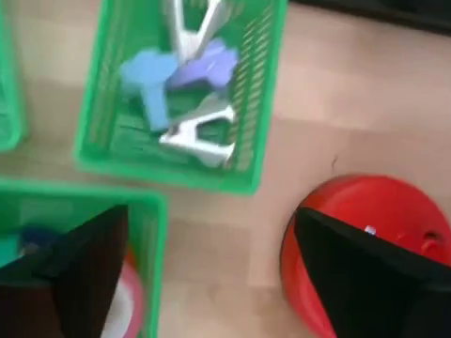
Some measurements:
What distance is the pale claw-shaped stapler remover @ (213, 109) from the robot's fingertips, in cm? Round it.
14
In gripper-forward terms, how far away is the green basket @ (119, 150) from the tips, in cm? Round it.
13
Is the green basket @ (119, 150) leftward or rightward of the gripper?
left
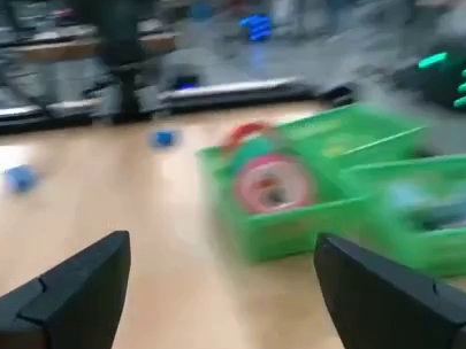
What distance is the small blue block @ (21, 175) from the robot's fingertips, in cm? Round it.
45
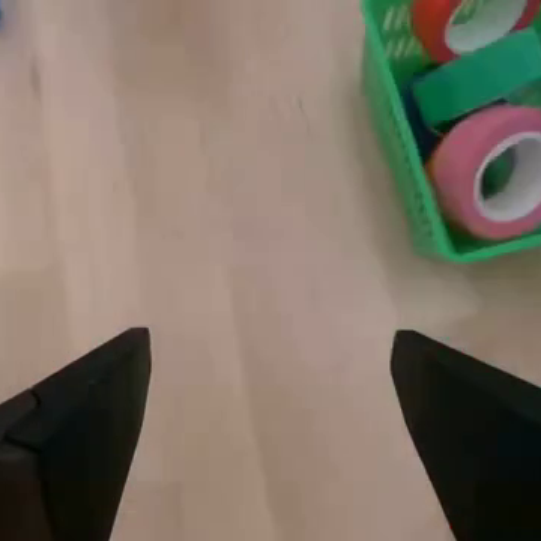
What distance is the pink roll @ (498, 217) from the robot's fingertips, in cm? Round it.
19
